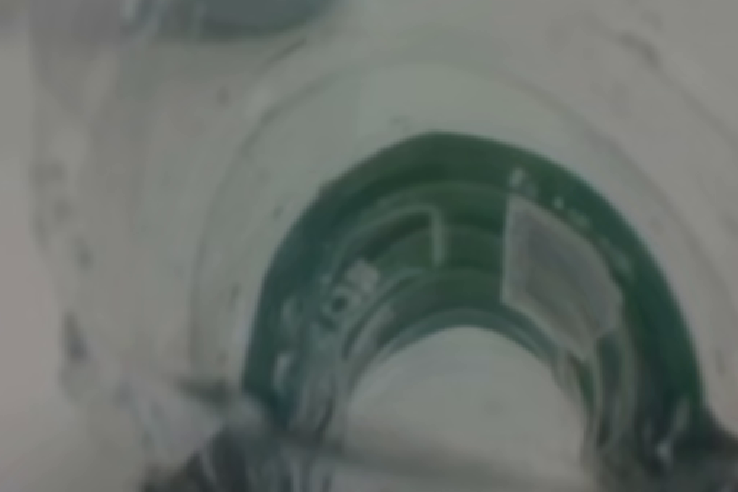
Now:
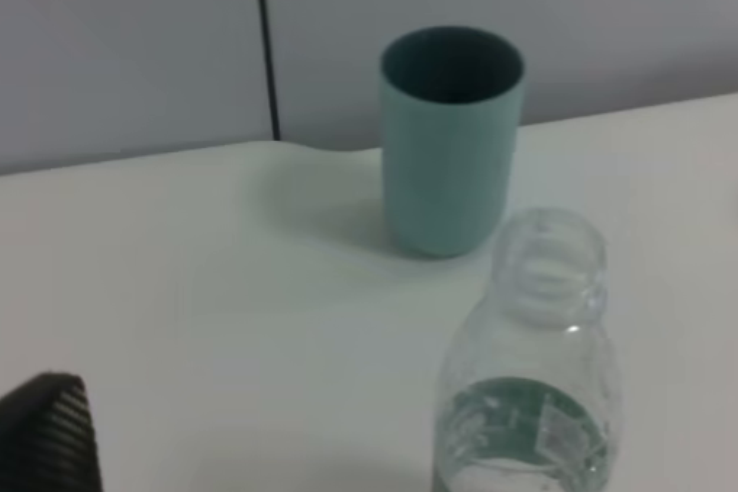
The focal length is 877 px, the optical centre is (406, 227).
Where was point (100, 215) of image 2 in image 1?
out of view
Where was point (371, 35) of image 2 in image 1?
out of view
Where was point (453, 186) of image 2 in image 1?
out of view
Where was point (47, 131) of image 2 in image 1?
out of view
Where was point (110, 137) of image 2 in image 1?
out of view
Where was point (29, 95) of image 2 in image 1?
out of view
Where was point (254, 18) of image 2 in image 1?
out of view
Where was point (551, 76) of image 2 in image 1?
out of view
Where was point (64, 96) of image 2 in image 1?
out of view
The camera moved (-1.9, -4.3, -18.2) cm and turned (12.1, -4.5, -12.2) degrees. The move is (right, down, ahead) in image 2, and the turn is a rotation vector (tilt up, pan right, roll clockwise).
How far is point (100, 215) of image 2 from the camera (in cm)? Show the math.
Same point in image 1: out of view, so can't triangulate
Depth by eye ≈ 50.6 cm
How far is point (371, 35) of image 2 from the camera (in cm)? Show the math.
Same point in image 1: out of view, so can't triangulate
Depth by eye ≈ 55.6 cm
